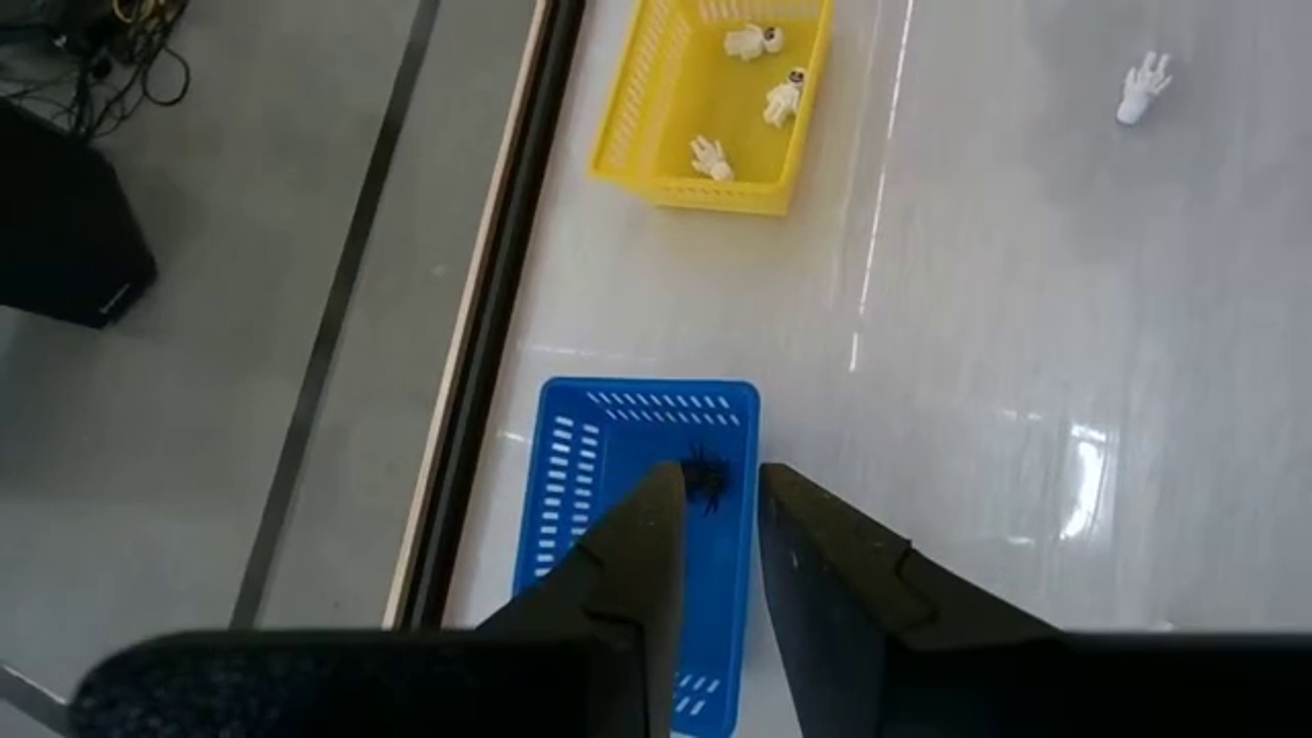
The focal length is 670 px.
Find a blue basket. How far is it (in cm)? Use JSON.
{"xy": [618, 423], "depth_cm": 37.6}
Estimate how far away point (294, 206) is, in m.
1.853
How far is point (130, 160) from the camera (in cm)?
218.5
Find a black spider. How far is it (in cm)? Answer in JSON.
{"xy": [704, 464], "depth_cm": 35.4}
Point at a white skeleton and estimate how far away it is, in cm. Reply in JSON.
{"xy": [1144, 80], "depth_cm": 31.9}
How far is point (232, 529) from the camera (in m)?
1.643
